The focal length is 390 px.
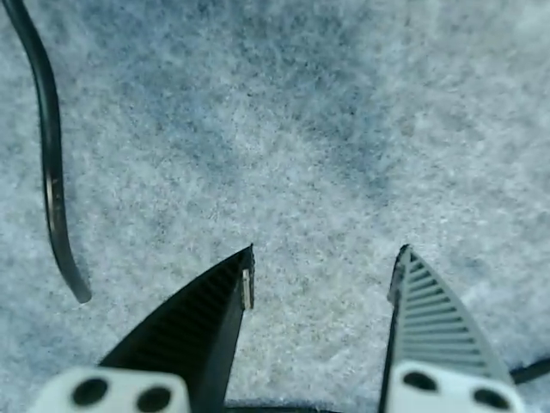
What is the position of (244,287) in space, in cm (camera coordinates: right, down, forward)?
(-0.7, 2.7, 12.3)

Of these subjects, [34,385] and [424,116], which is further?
[34,385]

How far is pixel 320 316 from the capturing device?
19.4 centimetres

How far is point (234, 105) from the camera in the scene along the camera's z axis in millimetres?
154

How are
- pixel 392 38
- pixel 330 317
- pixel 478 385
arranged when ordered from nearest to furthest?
pixel 478 385, pixel 392 38, pixel 330 317

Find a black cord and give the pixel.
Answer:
(51, 172)

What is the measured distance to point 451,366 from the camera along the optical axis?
0.261 ft

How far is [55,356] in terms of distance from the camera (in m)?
0.230

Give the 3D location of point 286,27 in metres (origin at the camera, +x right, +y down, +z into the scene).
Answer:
(0.007, -0.062, 0.140)

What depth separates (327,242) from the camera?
17.7 centimetres

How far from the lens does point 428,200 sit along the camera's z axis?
165mm

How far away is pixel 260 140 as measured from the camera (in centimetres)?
15.9

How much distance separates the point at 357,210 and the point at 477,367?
9.5 centimetres

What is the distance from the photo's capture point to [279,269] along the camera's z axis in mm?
184

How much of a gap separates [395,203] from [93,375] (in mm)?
131

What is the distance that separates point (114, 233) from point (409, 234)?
0.135m

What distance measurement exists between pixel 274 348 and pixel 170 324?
0.122 meters

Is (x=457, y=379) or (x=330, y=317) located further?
(x=330, y=317)
